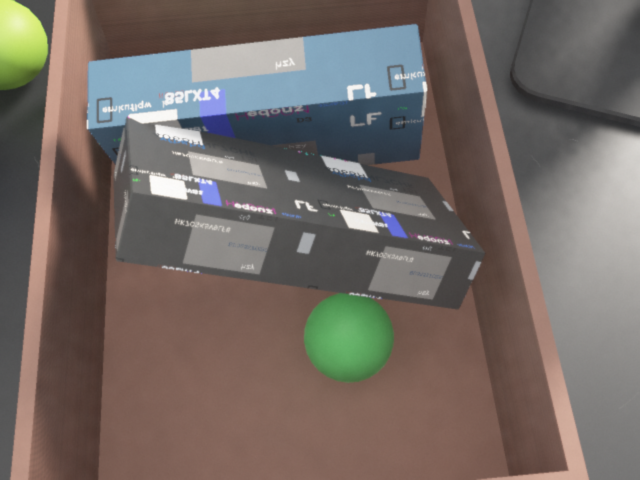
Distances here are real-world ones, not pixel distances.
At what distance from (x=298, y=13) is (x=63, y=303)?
11.31 inches

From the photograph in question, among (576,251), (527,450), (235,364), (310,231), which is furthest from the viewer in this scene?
(576,251)

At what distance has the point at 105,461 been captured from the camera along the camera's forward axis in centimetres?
48.2

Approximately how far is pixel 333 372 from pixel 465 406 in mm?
89

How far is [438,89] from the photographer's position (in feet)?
1.927

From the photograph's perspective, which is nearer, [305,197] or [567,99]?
[305,197]

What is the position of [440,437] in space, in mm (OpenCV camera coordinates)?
(73, 120, 485)

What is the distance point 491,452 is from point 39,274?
28.0 centimetres

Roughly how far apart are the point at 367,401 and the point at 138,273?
178 millimetres

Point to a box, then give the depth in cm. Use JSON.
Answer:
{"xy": [276, 94], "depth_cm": 42.1}

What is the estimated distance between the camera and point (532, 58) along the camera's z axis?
61.7 cm

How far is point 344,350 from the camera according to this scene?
461mm

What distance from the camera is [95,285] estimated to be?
51.0 cm

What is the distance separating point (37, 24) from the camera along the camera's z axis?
599mm

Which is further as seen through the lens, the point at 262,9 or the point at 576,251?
the point at 262,9

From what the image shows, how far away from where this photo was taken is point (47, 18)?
2.166 feet

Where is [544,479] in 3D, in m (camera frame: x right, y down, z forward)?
(0.101, 0.107, 0.358)

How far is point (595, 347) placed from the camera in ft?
1.685
